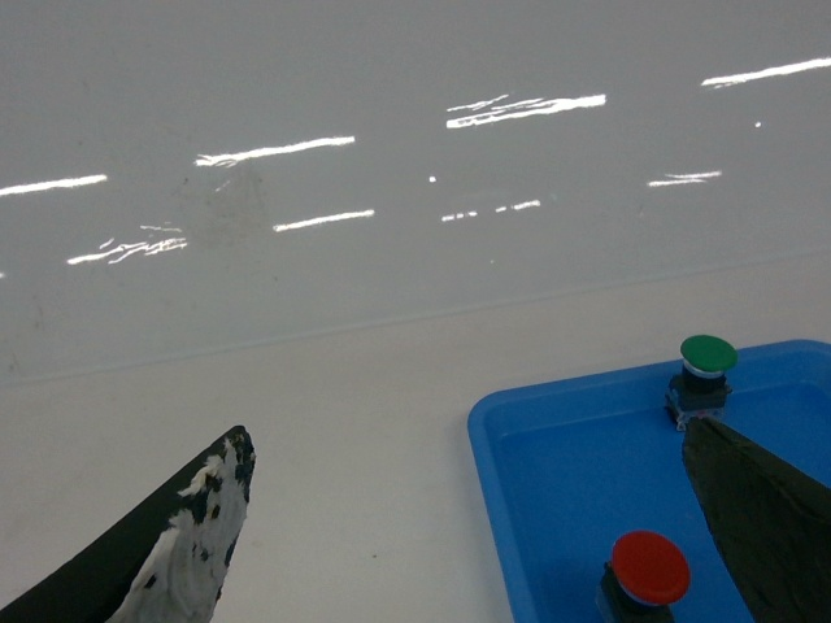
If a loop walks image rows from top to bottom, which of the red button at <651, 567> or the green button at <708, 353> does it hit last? The red button.
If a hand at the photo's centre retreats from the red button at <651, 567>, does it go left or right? Left.
